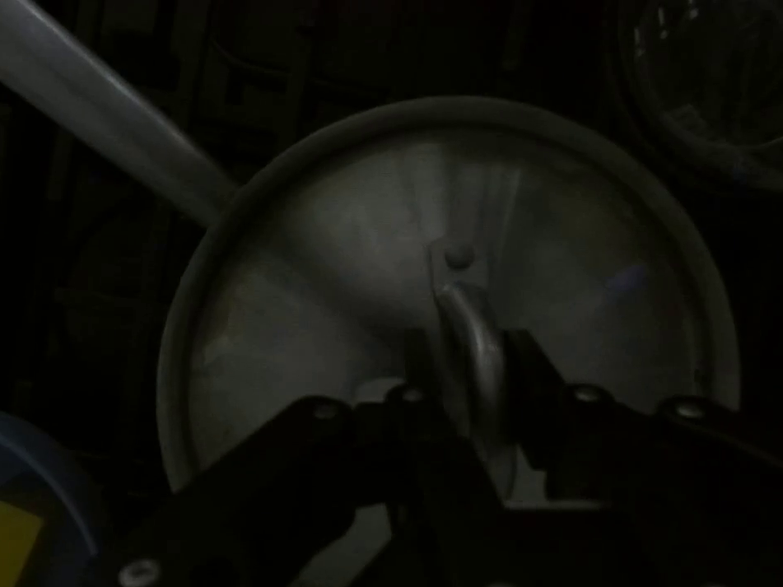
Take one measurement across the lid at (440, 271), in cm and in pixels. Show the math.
True size ≈ 17.0 cm
Endpoints: (169, 312), (698, 234)
Size in the image = √((698 − 169)² + (312 − 234)²) = 535 px
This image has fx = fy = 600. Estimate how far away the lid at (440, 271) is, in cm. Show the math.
Depth = focal length × true size ÷ size in the image = 600 × 17.0 ÷ 535 = 19.1 cm
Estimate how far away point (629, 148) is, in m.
0.30
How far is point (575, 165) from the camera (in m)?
0.19
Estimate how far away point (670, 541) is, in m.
0.08
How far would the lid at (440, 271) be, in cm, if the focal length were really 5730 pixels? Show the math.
Depth = focal length × true size ÷ size in the image = 5730 × 17.0 ÷ 535 = 182.1 cm
